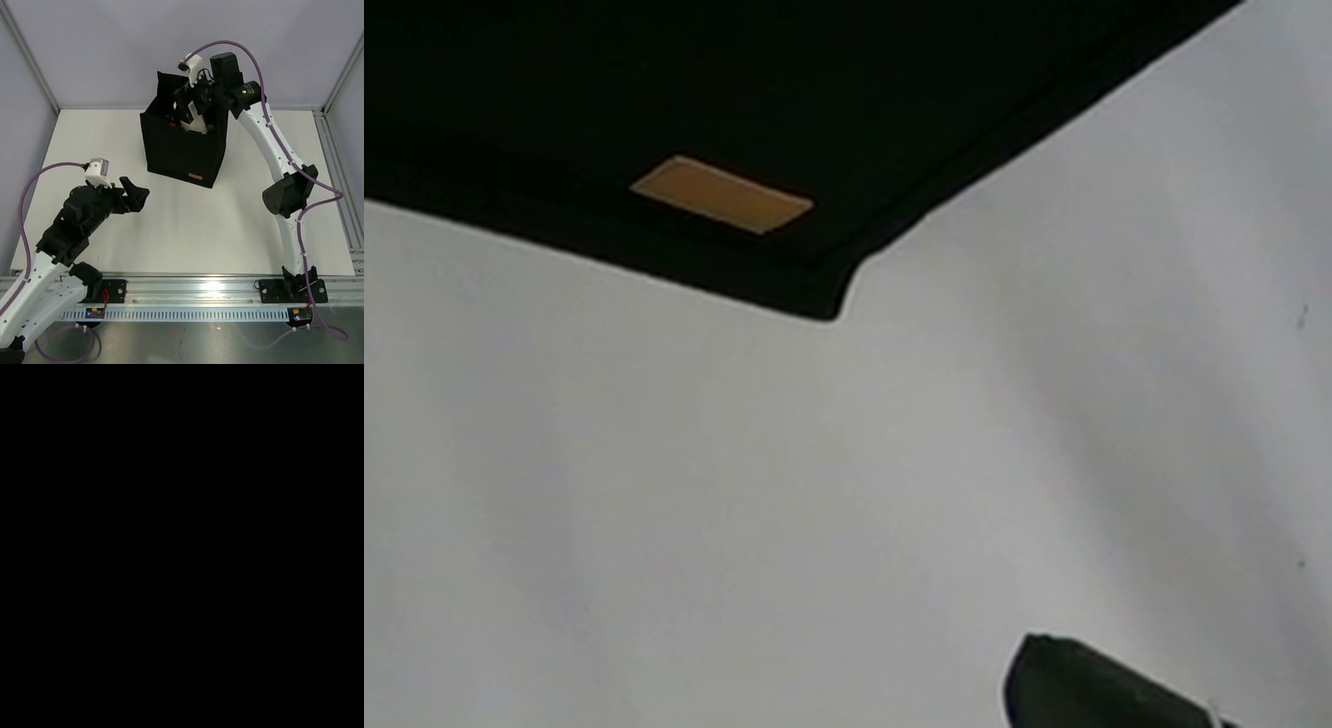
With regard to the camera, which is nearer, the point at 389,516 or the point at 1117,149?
the point at 389,516

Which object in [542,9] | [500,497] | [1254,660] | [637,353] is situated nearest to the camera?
[542,9]

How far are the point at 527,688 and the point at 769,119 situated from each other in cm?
17.3

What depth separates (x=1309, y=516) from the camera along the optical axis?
589 millimetres

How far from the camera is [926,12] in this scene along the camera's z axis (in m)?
0.35

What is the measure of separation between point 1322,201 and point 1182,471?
206mm

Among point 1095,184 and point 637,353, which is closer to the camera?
point 637,353

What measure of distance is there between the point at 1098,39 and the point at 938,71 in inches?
1.63

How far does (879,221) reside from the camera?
443 millimetres

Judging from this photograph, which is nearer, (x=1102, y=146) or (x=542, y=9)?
(x=542, y=9)

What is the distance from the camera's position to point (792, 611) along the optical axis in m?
0.42

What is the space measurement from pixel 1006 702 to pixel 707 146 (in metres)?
0.20

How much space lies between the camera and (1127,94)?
25.01 inches

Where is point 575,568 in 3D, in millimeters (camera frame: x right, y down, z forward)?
(-79, 59, 382)

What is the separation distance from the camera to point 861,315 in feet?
1.60

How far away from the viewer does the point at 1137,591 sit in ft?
1.68

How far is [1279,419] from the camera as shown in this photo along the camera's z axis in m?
0.60

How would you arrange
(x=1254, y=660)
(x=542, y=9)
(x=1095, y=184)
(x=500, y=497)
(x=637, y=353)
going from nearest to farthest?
(x=542, y=9)
(x=500, y=497)
(x=637, y=353)
(x=1254, y=660)
(x=1095, y=184)

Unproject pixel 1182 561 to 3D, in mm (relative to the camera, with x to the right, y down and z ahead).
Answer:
(127, 76, 533)

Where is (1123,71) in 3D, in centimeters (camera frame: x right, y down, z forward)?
(7.2, -7.7, 38.1)

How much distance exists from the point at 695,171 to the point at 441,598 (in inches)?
5.81

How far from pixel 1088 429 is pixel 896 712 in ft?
0.51

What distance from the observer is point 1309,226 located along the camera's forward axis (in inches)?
26.64
